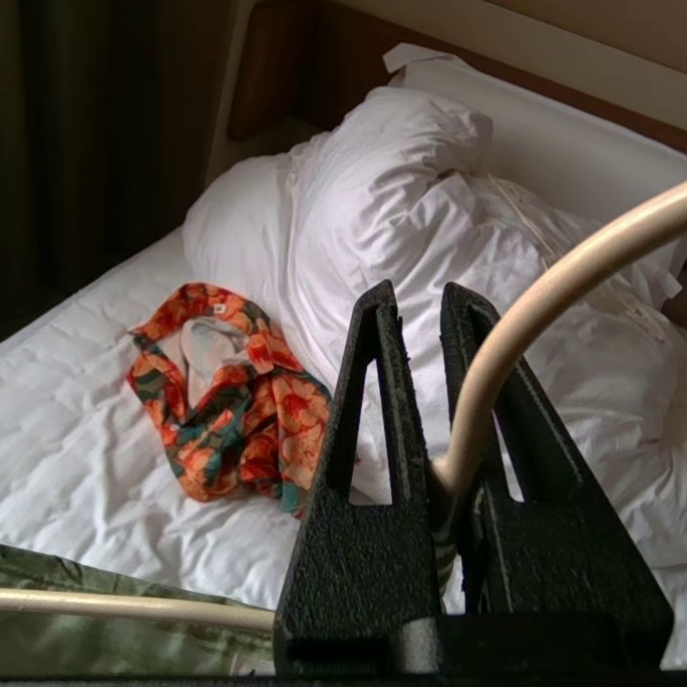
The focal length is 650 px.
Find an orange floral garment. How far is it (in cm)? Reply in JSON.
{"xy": [239, 437], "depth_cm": 85.2}
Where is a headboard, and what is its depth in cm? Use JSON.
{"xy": [311, 68], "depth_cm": 152.4}
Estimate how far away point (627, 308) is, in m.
1.043
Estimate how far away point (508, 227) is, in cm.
94.0
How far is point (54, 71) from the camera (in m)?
1.628
